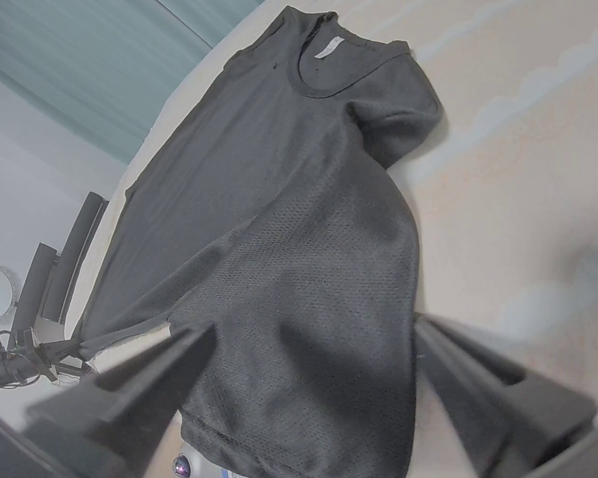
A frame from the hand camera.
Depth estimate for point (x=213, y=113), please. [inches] 13.0
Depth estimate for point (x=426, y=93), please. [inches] 4.2
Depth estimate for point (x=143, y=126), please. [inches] 72.1
